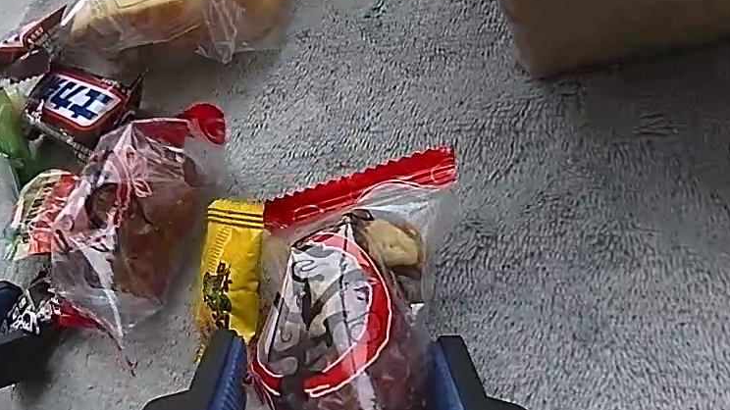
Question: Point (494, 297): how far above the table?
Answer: Its height is 0 mm.

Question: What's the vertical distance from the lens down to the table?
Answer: The camera is at 132 mm.

